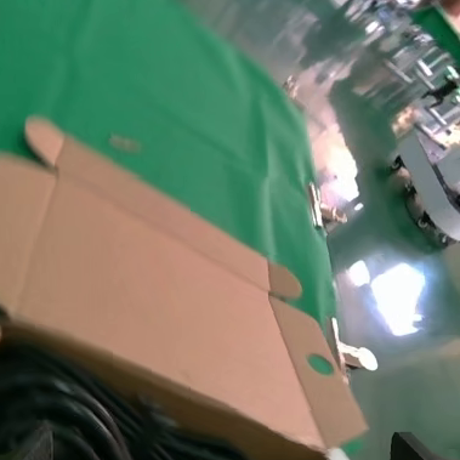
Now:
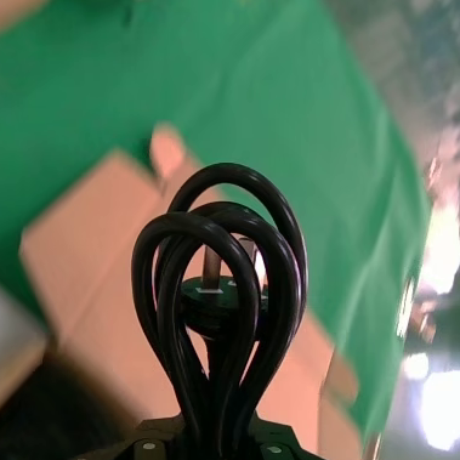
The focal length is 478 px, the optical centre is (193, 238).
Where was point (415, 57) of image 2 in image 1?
[247, 3]
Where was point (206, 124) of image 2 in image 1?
[72, 103]
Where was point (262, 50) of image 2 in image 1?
[97, 24]
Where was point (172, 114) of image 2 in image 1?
[35, 104]
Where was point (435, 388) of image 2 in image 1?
[379, 285]
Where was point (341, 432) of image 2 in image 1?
[299, 321]
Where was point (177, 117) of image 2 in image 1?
[41, 105]
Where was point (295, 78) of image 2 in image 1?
[138, 40]
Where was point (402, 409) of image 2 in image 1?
[360, 313]
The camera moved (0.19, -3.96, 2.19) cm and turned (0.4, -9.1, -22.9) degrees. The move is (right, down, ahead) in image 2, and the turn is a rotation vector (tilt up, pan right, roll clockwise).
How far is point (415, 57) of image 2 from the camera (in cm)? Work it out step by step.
Match in image 1: (247, 3)
Lens distortion: small
Without the rotation = (247, 3) rotated by (-0.4, 9.1, 22.9) degrees = (416, 53)
Disparity in y = 53 − 57 = -4 px, too small to triangulate
Depth by eye ≈ 328.3 cm
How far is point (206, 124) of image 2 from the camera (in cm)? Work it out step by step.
Match in image 1: (72, 103)
Lens distortion: small
Without the rotation = (72, 103) rotated by (-0.4, 9.1, 22.9) degrees = (208, 88)
Disparity in y = 88 − 124 = -36 px
Pixels from centre = 88 − 238 = -150 px
Depth = (focal length × move down − pixels from centre × move ahead) / disparity = (478 × (-3.96) − (-150) × 2.19) / (-36) = (-1892.88 − (-328.5)) / (-36) = -1564.38 / (-36) = 43.5 cm
